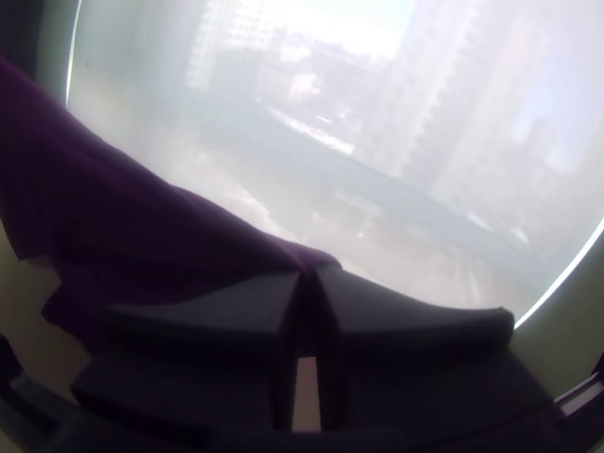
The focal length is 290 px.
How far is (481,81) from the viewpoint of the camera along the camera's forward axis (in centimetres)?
42.7

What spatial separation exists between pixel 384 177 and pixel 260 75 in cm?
36.5

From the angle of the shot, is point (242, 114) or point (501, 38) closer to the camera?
point (501, 38)

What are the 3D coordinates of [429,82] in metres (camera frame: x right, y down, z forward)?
(0.249, -0.275, 0.472)

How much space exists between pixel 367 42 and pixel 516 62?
0.312 m

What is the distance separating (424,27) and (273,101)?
1.221ft

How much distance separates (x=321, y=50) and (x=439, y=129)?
294 mm

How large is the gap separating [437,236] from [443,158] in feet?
0.627

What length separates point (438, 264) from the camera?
0.662 m

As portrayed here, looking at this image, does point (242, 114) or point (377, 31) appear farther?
point (242, 114)

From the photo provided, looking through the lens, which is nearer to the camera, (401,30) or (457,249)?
(401,30)

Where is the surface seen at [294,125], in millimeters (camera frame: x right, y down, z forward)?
(-19, -228, 625)

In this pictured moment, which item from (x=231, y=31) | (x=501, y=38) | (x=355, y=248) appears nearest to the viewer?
(x=501, y=38)

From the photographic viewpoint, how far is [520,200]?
508 mm

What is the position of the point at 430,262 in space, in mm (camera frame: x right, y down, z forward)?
(319, 95, 667)

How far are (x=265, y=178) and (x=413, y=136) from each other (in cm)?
37.8

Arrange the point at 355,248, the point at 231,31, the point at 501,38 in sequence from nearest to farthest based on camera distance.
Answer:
the point at 501,38 < the point at 231,31 < the point at 355,248

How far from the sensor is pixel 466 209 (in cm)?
56.9

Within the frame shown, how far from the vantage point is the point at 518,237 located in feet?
1.801

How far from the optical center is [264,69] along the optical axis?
1.891 feet

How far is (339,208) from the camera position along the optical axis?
693mm

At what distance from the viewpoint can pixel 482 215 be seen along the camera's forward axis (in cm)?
56.1

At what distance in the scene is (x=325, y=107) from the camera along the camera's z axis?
0.578 meters
